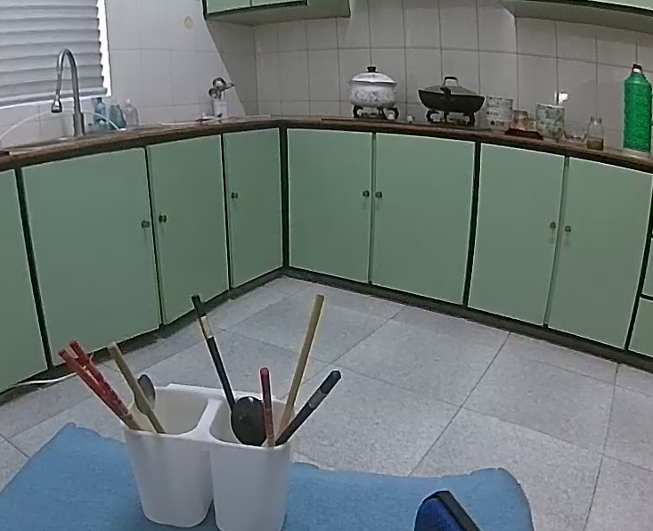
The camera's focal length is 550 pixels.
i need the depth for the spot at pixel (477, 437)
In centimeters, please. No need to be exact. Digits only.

151

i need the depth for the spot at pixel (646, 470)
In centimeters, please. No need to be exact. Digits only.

135

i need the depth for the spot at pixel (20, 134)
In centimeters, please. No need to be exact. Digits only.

190

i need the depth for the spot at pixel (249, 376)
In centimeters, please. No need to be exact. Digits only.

179

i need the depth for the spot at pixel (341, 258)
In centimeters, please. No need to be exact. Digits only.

262

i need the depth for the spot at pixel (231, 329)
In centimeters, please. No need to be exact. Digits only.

215

